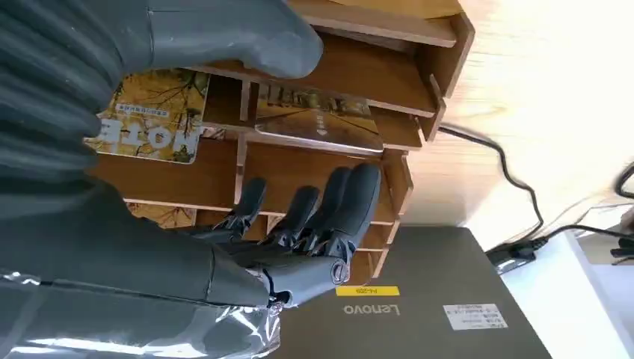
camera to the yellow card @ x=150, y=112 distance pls approximately 151 mm
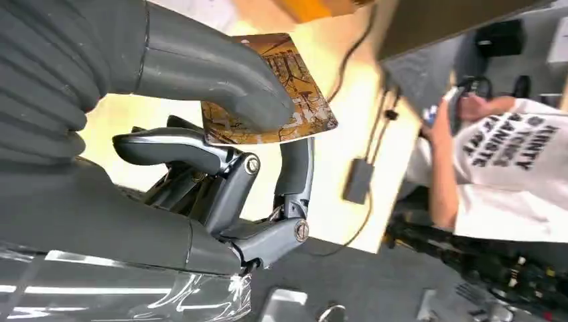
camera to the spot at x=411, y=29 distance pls approximately 417 mm
